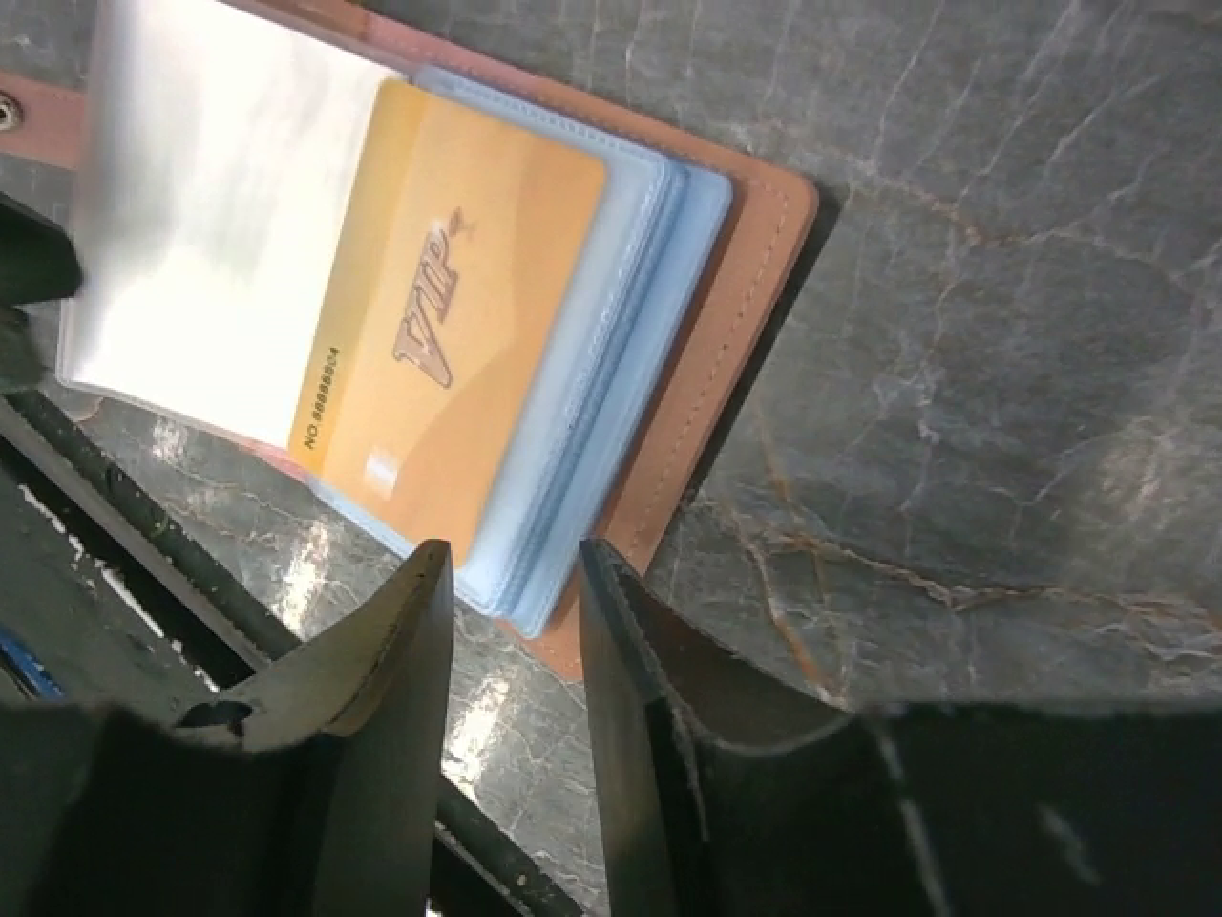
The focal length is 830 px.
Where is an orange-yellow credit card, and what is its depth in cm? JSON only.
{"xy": [474, 201], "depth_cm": 15.6}
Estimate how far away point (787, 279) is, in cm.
13.9
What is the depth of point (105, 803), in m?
0.035
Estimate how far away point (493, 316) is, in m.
0.158
